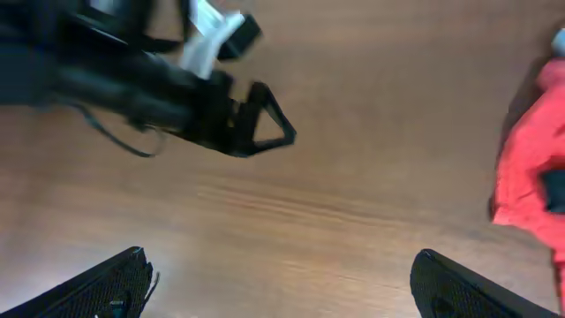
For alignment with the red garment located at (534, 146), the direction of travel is right.
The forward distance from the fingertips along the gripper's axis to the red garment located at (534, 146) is 23.7 cm.
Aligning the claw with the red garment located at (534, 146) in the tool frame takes 29.5 cm right and 5.4 cm down.
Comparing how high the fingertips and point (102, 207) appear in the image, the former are lower.
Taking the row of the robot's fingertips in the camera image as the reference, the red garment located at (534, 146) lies above it.
